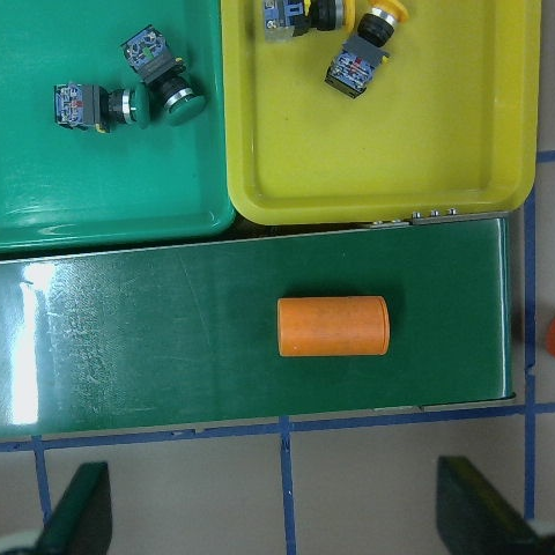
How far is the fingertip position from the orange cylinder at pixel (316,326), in cm? Leave out the unit.
Answer:
25.6
